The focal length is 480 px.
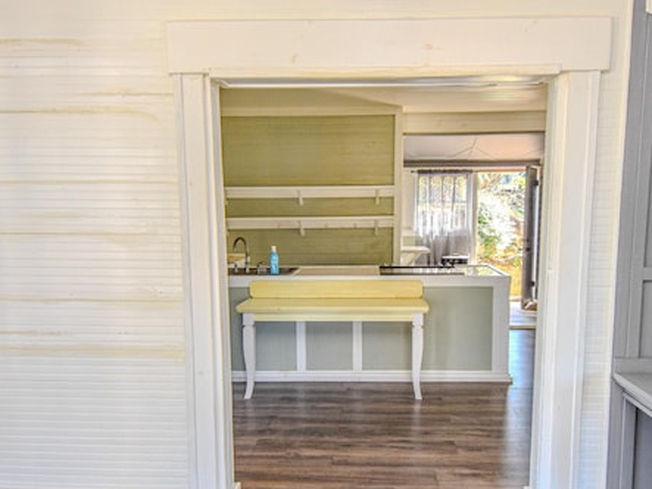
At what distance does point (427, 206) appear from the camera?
770 cm

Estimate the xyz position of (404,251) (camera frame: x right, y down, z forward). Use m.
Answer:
(1.13, 0.10, 6.81)

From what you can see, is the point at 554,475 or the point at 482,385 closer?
the point at 554,475

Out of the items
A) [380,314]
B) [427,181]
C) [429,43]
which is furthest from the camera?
[427,181]

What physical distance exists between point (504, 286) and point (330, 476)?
2046 mm

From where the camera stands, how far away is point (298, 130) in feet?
17.5

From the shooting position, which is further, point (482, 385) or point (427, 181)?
point (427, 181)

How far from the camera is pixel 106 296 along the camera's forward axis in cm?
221

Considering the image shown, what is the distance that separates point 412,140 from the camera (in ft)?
23.8

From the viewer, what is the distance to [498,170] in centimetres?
746

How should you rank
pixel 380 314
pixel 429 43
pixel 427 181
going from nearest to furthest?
pixel 429 43 → pixel 380 314 → pixel 427 181

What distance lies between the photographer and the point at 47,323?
2.25m

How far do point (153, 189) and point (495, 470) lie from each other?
2.19m

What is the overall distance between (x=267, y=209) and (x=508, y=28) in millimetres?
3733

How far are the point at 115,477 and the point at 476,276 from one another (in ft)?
9.02

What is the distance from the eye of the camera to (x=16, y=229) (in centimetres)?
223

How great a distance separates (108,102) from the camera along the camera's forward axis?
7.01 ft

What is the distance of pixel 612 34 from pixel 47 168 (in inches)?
95.4

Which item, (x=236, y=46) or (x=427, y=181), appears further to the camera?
(x=427, y=181)

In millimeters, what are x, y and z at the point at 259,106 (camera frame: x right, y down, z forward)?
(-681, -1446, 5228)

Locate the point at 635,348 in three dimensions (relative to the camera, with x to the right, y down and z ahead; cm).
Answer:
(133, 45, 196)

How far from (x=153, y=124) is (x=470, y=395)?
282 cm

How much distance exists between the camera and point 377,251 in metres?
5.25
